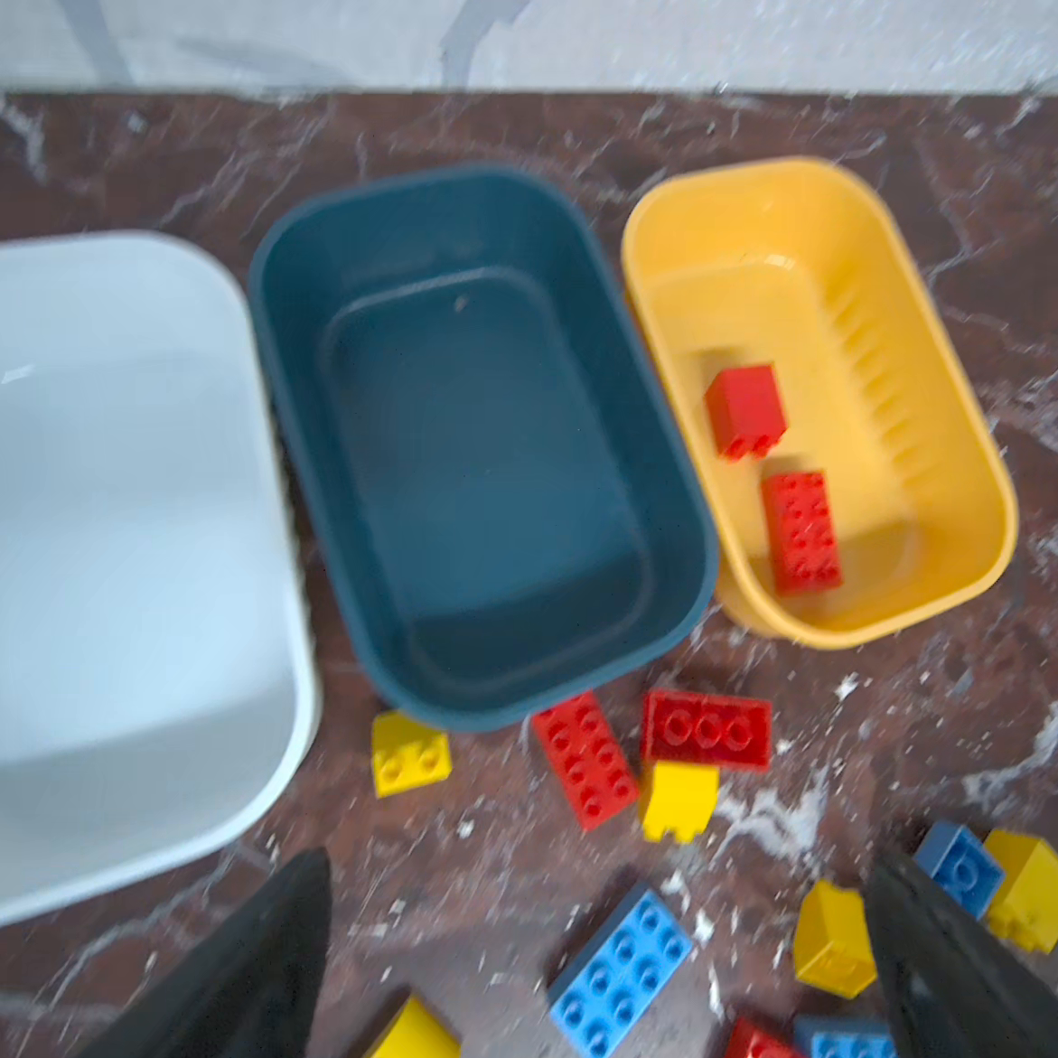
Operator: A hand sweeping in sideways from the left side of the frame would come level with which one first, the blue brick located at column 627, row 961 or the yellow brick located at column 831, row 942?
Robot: the blue brick
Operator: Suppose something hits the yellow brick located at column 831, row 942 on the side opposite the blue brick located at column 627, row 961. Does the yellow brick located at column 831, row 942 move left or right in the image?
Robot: left
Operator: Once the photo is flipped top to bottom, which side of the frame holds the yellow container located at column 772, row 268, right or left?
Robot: right
